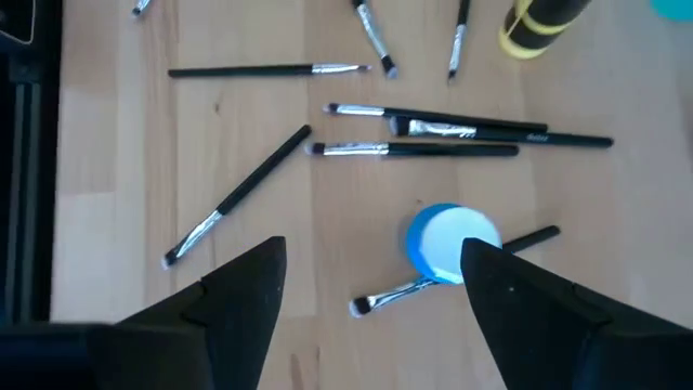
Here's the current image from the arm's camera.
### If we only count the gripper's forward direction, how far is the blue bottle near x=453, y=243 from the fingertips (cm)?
1.5

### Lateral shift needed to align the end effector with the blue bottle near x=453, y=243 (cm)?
right 2.8

